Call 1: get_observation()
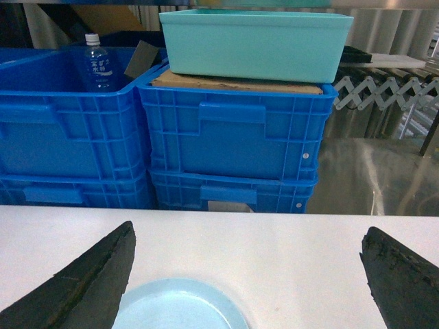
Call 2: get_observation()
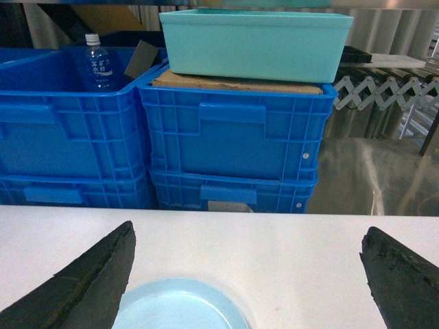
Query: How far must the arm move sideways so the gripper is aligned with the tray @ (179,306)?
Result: Left 66 millimeters
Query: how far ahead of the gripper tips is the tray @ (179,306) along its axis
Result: 131 millimeters
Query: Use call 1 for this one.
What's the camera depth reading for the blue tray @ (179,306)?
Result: 336 millimeters
